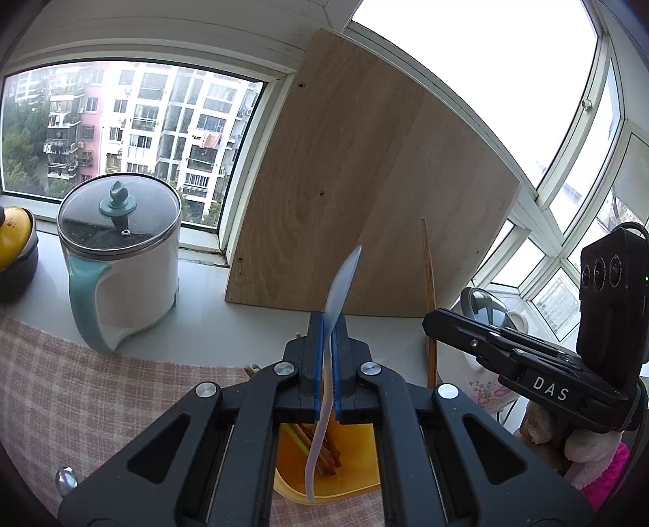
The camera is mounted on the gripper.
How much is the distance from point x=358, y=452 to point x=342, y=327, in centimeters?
23.1 cm
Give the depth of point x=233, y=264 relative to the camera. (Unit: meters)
0.338 m
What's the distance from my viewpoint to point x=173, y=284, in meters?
0.287 m
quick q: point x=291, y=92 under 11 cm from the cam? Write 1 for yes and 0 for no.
0
